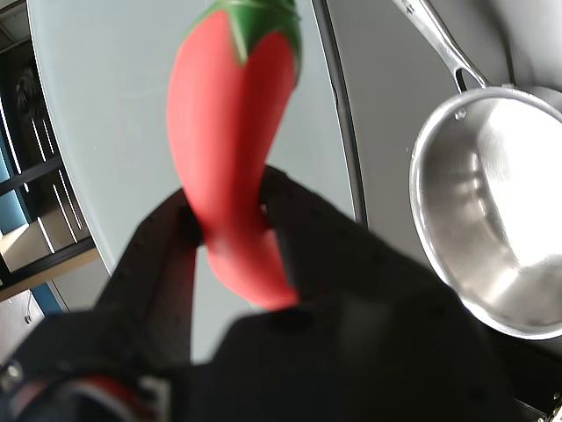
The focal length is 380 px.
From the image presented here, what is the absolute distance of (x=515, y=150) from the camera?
303mm

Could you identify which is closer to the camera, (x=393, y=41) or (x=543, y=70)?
(x=543, y=70)

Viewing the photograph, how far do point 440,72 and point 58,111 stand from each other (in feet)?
1.62

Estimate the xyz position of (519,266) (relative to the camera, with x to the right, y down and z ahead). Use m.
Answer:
(0.261, 0.056, 0.324)

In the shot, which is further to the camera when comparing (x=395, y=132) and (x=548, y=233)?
(x=395, y=132)

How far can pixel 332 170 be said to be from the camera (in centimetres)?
56.5

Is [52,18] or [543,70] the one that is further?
[52,18]

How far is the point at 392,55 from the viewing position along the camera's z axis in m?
0.41

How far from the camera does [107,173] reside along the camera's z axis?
0.50 meters

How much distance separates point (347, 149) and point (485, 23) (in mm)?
316

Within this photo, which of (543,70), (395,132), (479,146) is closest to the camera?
(543,70)

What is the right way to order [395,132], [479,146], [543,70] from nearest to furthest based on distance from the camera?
[543,70] → [479,146] → [395,132]

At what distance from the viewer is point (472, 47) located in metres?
0.31

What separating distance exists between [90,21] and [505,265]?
24.10 inches

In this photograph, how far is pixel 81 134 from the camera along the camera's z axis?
1.547 ft

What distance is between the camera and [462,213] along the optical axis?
0.35 metres

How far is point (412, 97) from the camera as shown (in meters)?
0.41

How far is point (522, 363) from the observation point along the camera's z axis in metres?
0.33

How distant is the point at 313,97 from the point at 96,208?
358mm

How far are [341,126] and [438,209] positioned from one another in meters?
0.26

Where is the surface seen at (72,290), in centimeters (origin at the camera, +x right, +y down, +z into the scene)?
(-191.0, 73.8, 315.0)

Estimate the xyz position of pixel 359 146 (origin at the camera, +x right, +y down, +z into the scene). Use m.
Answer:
(0.132, -0.101, 0.554)

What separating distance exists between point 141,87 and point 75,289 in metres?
3.30
